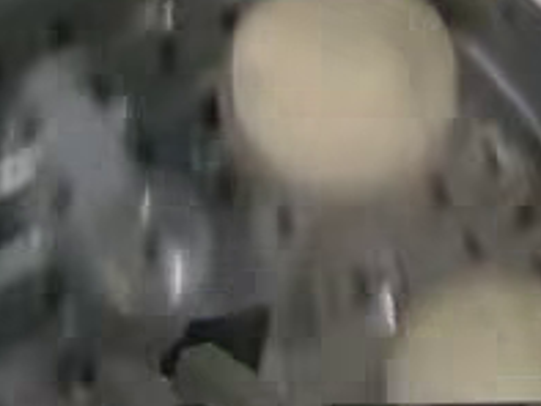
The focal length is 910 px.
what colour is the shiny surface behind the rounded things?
dark grey, silvery

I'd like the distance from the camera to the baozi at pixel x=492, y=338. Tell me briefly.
It's 28.9cm away.

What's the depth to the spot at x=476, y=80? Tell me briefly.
About 30.9cm.

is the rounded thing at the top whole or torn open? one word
whole

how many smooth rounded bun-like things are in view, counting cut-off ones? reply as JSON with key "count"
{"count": 2}

